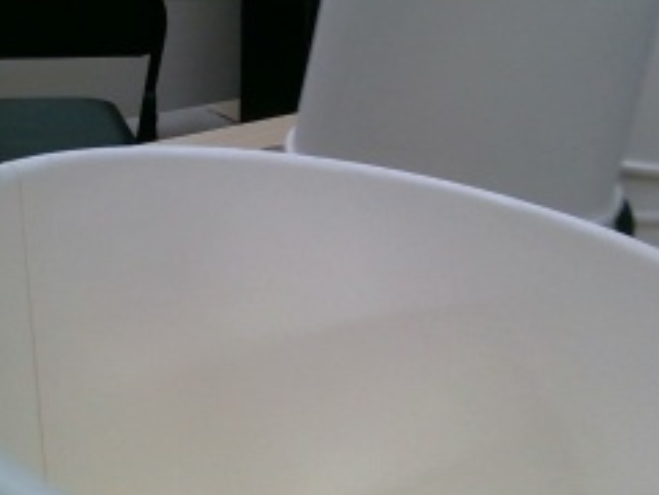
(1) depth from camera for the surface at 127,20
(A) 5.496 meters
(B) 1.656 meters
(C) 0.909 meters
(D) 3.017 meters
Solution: C
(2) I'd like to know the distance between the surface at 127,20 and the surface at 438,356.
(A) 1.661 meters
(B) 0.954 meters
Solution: B
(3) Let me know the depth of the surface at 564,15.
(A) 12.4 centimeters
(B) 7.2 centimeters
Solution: A
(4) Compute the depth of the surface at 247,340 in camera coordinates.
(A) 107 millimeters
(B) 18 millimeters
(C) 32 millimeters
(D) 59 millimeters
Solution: A
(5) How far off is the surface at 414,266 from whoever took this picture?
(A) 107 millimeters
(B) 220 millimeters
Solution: A
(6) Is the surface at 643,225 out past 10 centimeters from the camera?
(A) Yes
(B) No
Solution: A
